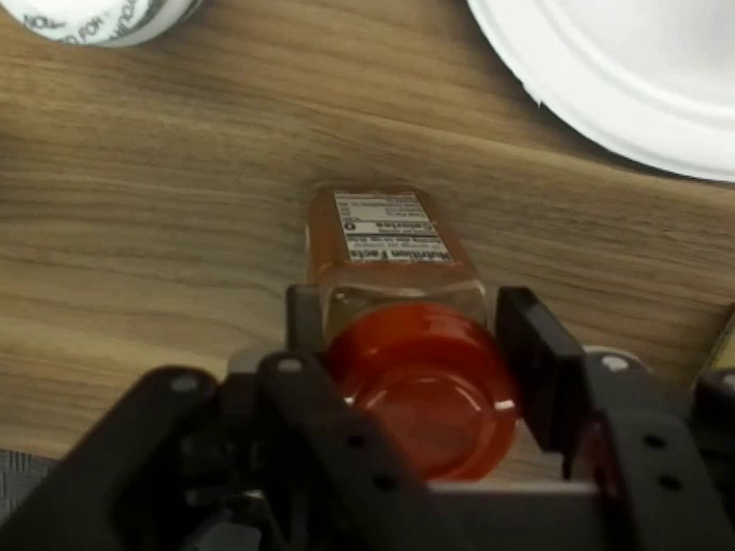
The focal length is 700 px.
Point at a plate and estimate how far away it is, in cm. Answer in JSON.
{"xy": [646, 27], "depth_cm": 21.2}
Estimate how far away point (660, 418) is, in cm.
10.2
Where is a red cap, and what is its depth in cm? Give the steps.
Location: (418, 371)
Endpoints: (368, 313), (503, 456)
Span in pixels = √((503 − 368)² + (456 − 313)²) = 197 px
Real span ≈ 4.1 cm
Depth = focal length × real span ÷ span in pixels = 700 × 4.1 ÷ 197 = 14.6 cm
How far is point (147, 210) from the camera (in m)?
0.249
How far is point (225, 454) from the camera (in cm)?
11.6
